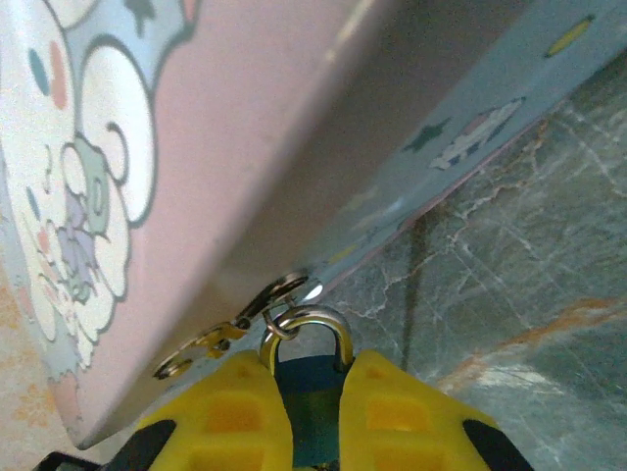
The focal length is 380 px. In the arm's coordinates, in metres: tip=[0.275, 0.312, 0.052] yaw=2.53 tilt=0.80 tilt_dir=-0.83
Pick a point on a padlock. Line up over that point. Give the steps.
Padlock: at (310, 382)
Spot straight below the gripper: (397, 325)
Gap right in the picture ≈ 0.008 m (measured in the arm's xy plane; from this camera angle, the point appears left of the landing spot)
Gap up in the picture ≈ 0.008 m (measured in the arm's xy plane; from this camera angle, the point appears below the landing spot)
Picture right, in the arm's axes = (cos(yaw), sin(yaw)) = (cos(2.53), sin(2.53)) = (-0.819, 0.574)
Picture up, in the arm's axes = (-sin(yaw), cos(yaw)) = (-0.574, -0.819)
Move = gap right × picture right + gap up × picture up = 0.008 × (-0.819, 0.574) + 0.008 × (-0.574, -0.819) = (-0.011, -0.002) m
New position = tip + move = (0.275, 0.312) + (-0.011, -0.002) = (0.264, 0.310) m
Distance to move = √((-0.011)² + (-0.002)²) = 0.011 m
Lined up to begin with (within 0.02 m)? 0.011 < 0.02, so yes
